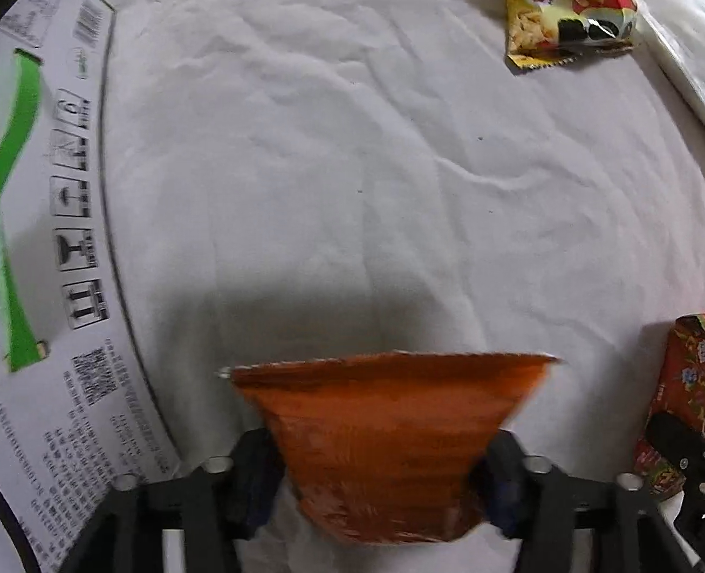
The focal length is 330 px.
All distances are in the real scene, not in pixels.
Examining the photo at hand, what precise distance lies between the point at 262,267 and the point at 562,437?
0.432 feet

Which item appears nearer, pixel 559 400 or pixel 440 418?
pixel 440 418

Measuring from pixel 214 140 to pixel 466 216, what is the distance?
0.090 m

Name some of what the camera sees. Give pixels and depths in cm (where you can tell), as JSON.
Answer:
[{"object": "floral bag", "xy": [697, 383]}, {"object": "orange snack bag", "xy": [384, 432], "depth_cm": 7.0}, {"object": "yellow panda snack bag", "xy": [567, 6]}, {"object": "white printed cardboard box", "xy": [17, 249]}]

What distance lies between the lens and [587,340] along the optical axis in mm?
98

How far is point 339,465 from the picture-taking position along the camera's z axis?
0.074 metres

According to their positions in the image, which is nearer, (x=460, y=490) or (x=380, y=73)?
(x=460, y=490)

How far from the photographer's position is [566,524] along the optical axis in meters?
0.046

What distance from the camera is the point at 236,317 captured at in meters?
0.107

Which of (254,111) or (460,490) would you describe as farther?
(254,111)

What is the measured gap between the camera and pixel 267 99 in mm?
100

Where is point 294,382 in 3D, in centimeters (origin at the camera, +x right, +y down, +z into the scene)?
(-1.3, 2.1, 7.2)

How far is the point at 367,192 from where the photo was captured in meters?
0.102

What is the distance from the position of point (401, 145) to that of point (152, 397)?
13.4 cm

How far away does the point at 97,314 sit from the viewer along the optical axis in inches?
3.92

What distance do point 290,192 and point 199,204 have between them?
0.033 m

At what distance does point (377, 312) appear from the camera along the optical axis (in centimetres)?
10.6

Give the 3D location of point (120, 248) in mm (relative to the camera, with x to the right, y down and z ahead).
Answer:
(-92, -17, 107)
